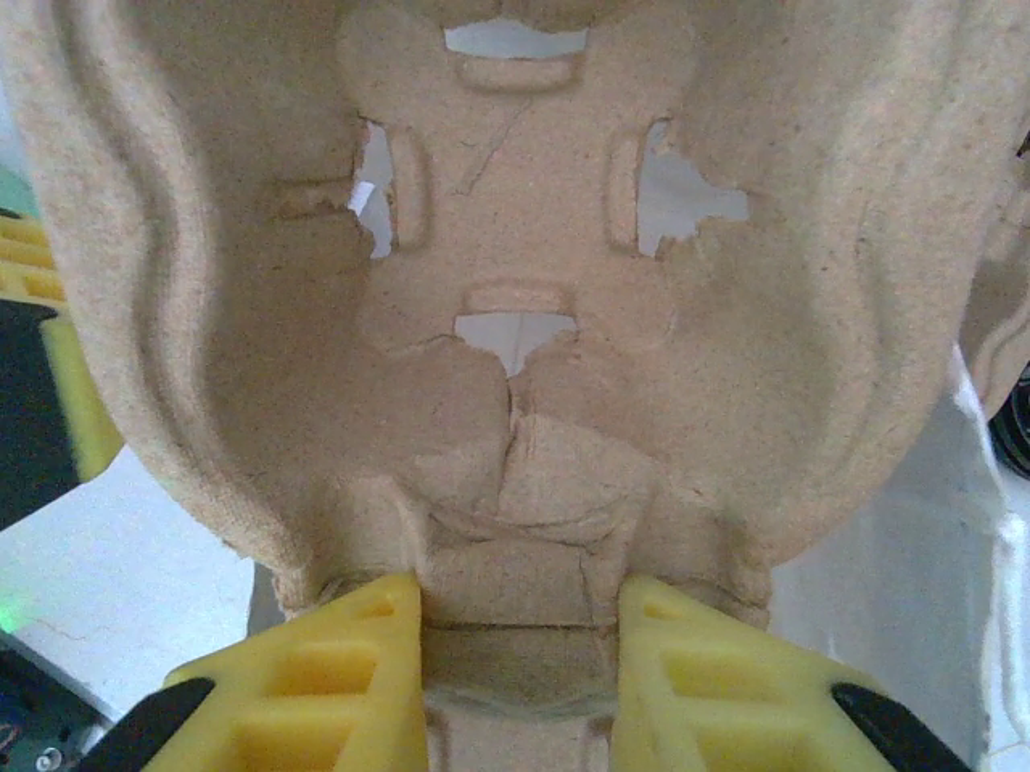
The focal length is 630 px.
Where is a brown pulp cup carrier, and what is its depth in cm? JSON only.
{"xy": [515, 274], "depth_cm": 11.3}
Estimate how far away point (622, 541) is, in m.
0.09
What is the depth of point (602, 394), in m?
0.10
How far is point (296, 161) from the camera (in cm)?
8.9
